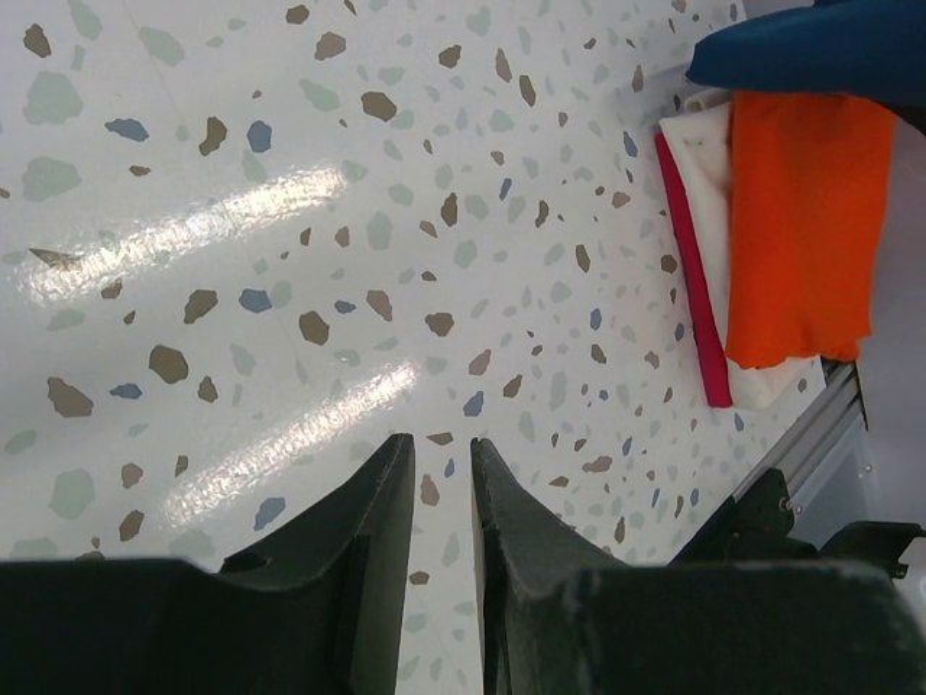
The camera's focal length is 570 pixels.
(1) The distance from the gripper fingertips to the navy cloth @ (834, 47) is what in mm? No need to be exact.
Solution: approximately 340 mm
